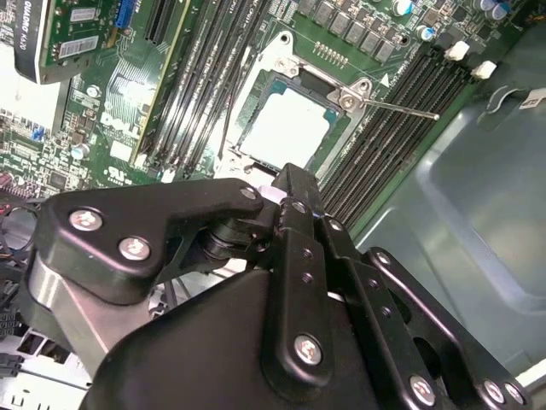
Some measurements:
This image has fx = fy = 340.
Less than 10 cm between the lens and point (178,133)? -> No.
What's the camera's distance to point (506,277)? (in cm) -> Approx. 14.5 cm.
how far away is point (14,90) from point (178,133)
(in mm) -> Approx. 103 mm.
